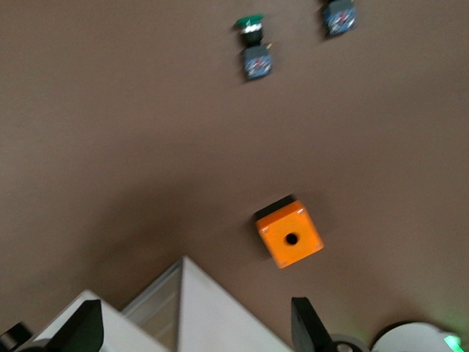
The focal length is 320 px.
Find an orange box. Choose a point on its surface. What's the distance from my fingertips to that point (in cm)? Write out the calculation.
Where the fingertips would meet: at (197, 304), depth ≈ 16.4 cm
Orange box: at (289, 235), depth ≈ 49.8 cm
Ahead = object depth - fingertip depth = 49.8 - 16.4 = 33.4 cm
Right of the fingertips ≈ 12.0 cm
Down from the fingertips ≈ 1.5 cm
Total distance = √(ahead² + right² + down²) = √(33.4² + 12.0² + 1.5²) = 35.5 cm
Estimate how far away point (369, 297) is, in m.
0.60
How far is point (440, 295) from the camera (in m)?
0.61
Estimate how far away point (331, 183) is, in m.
0.53
